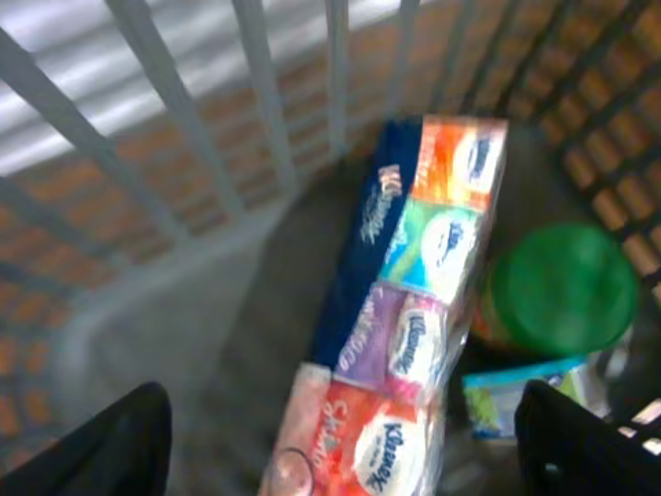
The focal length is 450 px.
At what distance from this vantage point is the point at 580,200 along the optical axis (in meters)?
0.30

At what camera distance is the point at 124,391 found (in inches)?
10.76

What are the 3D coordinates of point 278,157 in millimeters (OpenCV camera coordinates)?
(-28, -51, 254)

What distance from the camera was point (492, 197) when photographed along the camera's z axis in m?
0.23

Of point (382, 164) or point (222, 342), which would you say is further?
point (222, 342)

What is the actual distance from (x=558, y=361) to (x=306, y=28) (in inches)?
7.58

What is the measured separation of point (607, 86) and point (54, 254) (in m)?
0.31

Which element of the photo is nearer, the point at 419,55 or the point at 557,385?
the point at 557,385

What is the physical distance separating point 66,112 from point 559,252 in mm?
219

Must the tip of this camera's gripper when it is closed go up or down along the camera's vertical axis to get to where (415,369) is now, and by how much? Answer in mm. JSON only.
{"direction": "down", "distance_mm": 25}

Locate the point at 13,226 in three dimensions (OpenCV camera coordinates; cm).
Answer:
(-13.3, -0.9, 19.6)

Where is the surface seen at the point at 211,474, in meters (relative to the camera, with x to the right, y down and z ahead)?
(-0.069, 0.132, 0.264)

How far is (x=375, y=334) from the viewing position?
0.725 ft

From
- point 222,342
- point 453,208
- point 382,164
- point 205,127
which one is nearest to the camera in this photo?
point 205,127

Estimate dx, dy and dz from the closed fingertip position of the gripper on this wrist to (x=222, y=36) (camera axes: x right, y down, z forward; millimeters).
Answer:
(-44, -110, 69)

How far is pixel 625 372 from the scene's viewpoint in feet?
0.92

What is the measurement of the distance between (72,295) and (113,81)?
155 mm

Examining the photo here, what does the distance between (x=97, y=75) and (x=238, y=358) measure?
0.18 metres

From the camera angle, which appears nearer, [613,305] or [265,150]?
[613,305]

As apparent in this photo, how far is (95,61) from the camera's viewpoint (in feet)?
0.49

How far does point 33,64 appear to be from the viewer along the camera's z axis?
138 mm

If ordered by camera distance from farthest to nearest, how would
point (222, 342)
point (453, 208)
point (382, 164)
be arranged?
1. point (222, 342)
2. point (382, 164)
3. point (453, 208)

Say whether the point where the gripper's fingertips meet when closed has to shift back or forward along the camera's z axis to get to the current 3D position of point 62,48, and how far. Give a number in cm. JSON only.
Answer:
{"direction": "forward", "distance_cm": 4.4}

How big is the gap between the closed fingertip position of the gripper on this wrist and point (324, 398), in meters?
0.13

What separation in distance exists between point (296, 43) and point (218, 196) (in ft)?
0.34

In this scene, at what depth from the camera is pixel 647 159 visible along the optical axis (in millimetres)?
245

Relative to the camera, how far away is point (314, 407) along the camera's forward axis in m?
0.22
